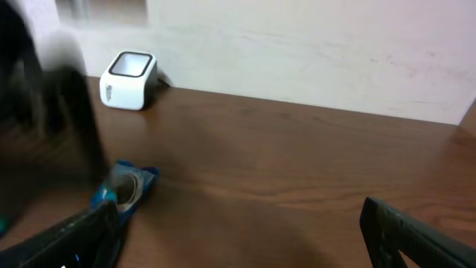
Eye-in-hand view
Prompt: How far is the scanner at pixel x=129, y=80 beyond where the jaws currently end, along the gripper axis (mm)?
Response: 376 millimeters.

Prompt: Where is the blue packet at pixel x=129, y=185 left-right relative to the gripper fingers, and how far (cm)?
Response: 12.1 centimeters left.

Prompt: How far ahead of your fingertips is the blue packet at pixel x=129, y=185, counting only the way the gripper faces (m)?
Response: 0.148 meters.

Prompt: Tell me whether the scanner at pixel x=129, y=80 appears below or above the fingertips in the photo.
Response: Above.

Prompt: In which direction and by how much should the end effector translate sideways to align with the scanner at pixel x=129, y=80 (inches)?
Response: 8.0 inches left.

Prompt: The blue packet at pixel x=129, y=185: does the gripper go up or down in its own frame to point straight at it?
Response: Down.

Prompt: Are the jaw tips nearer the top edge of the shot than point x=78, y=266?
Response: Yes.

